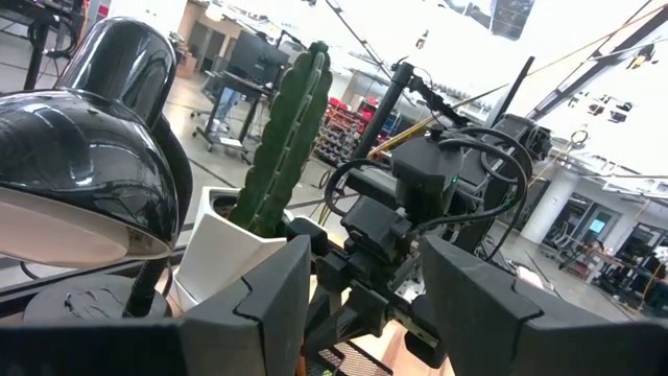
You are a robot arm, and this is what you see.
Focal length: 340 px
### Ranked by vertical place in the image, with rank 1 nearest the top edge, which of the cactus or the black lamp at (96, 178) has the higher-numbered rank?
the black lamp

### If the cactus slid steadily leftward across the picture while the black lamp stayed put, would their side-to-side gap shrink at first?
yes

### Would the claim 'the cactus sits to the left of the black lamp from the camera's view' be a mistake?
yes

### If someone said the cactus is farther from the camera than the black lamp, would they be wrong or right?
right

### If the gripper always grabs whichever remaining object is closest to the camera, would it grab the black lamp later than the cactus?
no

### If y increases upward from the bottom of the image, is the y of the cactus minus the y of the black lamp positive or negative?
positive

